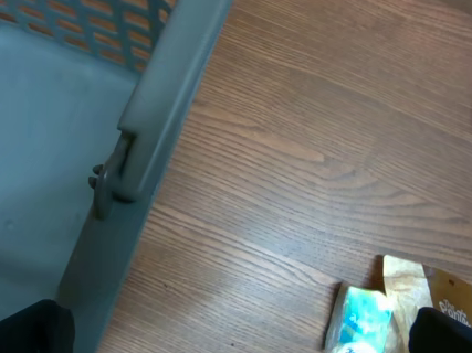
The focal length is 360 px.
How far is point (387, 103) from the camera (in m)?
0.424
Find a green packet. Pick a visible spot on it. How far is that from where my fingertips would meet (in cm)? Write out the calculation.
Where the fingertips would meet: at (234, 323), depth ≈ 9.5 cm
Green packet: at (358, 331), depth ≈ 34.9 cm
Ahead = object depth - fingertip depth = 34.9 - 9.5 = 25.4 cm
Right of the fingertips ≈ 11.9 cm
Down from the fingertips ≈ 9.8 cm
Distance = √(ahead² + right² + down²) = √(25.4² + 11.9² + 9.8²) = 29.7 cm
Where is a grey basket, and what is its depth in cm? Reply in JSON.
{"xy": [21, 73], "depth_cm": 37.8}
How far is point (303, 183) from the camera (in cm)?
39.9
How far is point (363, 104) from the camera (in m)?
0.420
